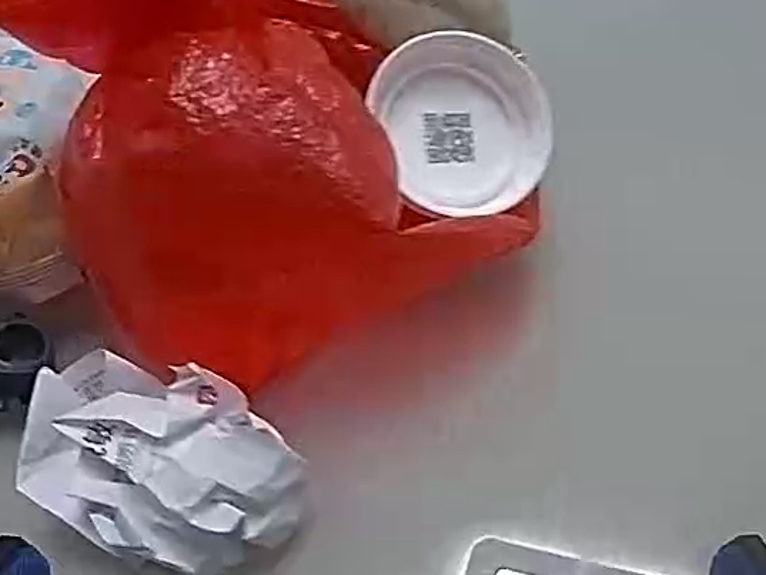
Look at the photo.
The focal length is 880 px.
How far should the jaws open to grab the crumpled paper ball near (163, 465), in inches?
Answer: 1.5 inches
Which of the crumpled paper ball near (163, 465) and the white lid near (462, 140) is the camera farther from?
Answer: That would be the white lid.
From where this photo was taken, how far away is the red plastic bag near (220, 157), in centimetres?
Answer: That's 14.5 centimetres.
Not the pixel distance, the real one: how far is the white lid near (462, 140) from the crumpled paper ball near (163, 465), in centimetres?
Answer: roughly 8.8 centimetres
